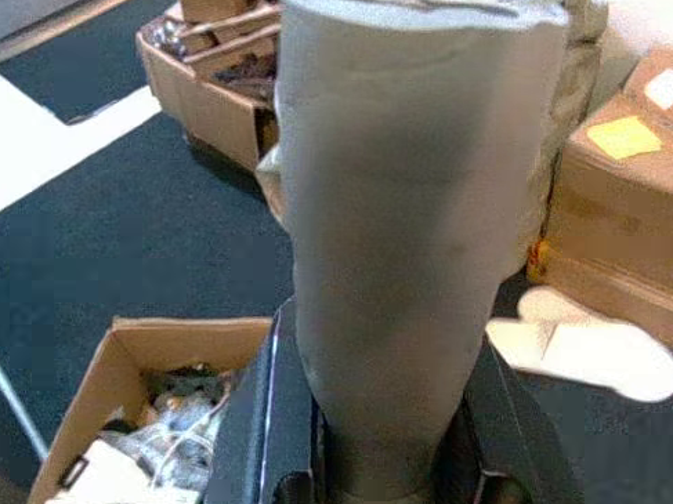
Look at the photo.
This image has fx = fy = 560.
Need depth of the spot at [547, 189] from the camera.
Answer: 88.6 centimetres from the camera.
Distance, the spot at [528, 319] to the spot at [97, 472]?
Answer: Around 71.7 centimetres, point to point.
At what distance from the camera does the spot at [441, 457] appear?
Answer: It's roughly 7.5 centimetres from the lens.
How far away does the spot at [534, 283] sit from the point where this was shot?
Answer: I'd estimate 102.0 centimetres.
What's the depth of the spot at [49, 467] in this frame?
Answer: It's about 73.7 centimetres away.
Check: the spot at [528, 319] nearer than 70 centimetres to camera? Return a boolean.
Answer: False
